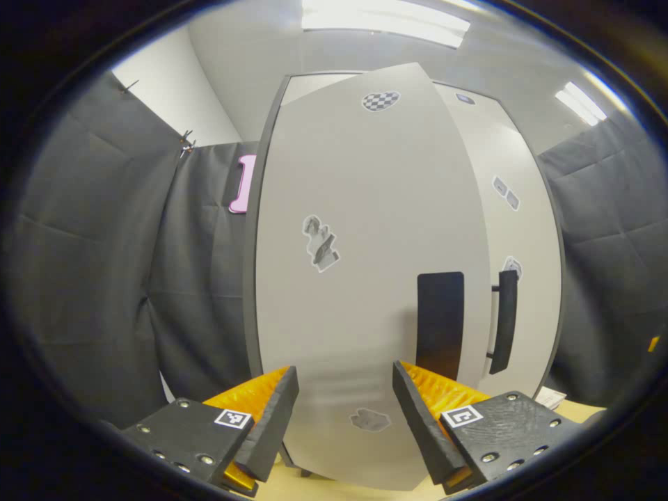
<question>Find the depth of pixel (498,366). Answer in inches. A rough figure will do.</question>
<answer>6 inches</answer>
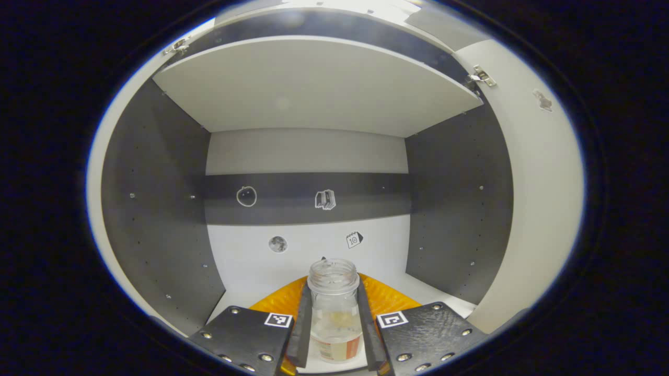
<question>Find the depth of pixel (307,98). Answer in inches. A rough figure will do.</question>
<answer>9 inches</answer>
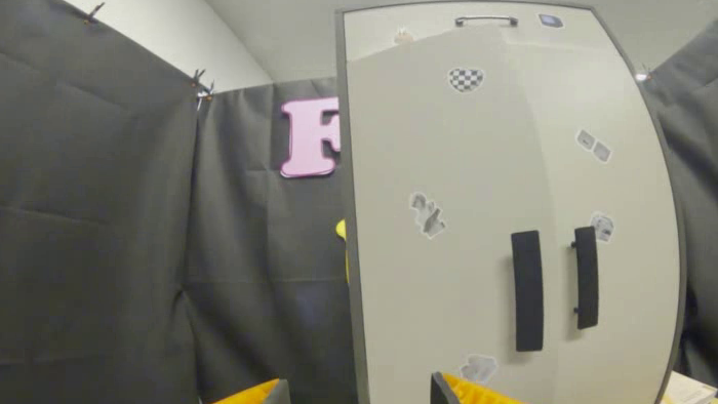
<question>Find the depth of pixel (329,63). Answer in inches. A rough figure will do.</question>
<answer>129 inches</answer>
